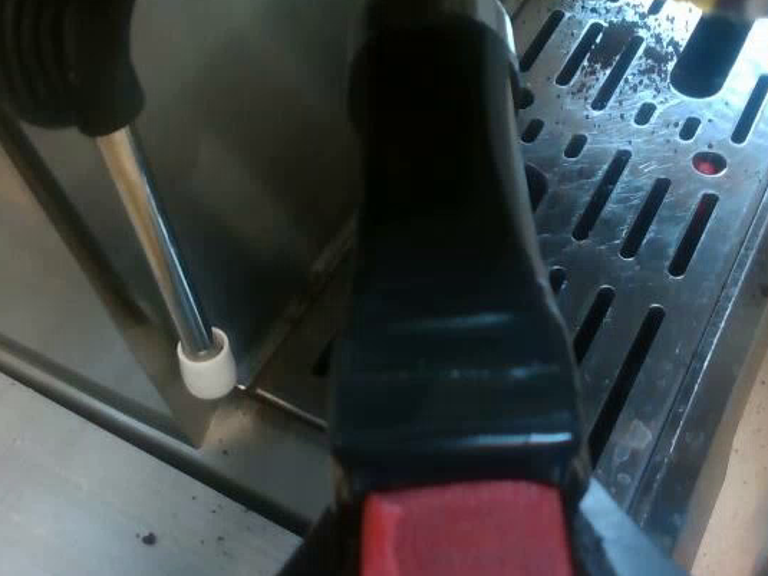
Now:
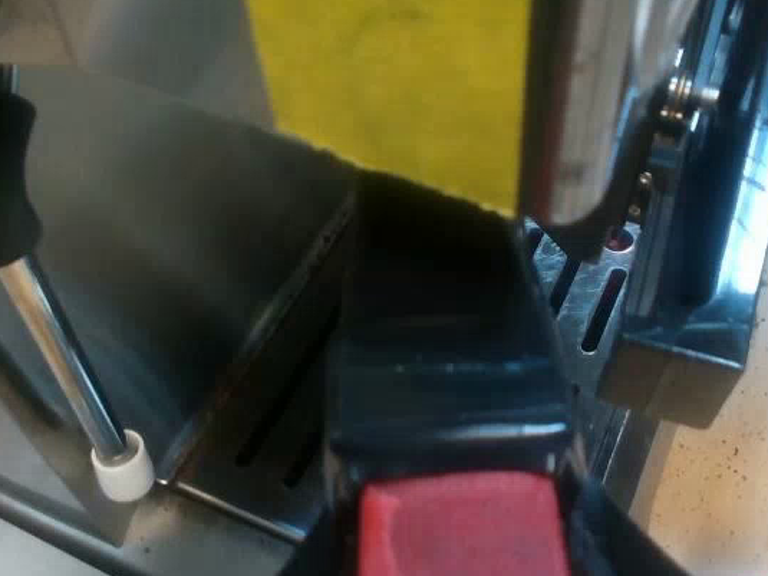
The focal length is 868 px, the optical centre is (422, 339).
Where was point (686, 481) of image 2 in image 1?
[766, 418]
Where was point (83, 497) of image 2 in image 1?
[166, 394]
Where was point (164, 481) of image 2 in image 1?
[243, 387]
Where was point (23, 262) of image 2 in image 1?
[124, 132]
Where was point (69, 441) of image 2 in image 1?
[155, 337]
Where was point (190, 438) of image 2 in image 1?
[268, 346]
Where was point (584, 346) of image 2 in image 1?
[672, 271]
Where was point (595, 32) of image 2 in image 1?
out of view
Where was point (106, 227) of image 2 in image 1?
[200, 114]
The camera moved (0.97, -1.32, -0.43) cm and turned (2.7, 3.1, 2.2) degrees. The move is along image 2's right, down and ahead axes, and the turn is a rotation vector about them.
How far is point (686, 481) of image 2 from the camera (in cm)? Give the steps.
In image 1: (766, 418)
Lens distortion: small
Corrected for the turn = (766, 418) rotated by (-2.7, -3.1, -2.2) degrees = (718, 445)
Parallax in y = 445 − 481 = -36 px
Pixels from centre = 445 − 339 = 106 px
Depth = (focal length × move down − pixels from centre × move ahead) ÷ parallax = (868 × (-1.32) − 106 × (-0.43)) ÷ (-36) = (-1145.76 − (-45.58)) ÷ (-36) = -1100.18 ÷ (-36) = 30.6 cm
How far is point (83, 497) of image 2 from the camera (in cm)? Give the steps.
In image 1: (166, 394)
Lens distortion: small
Corrected for the turn = (166, 394) rotated by (-2.7, -3.1, -2.2) degrees = (116, 448)
Parallax in y = 448 − 497 = -49 px
Pixels from centre = 448 − 339 = 109 px
Depth = (focal length × move down − pixels from centre × move ahead) ÷ parallax = (868 × (-1.32) − 109 × (-0.43)) ÷ (-49) = (-1145.76 − (-46.87)) ÷ (-49) = -1098.89 ÷ (-49) = 22.4 cm
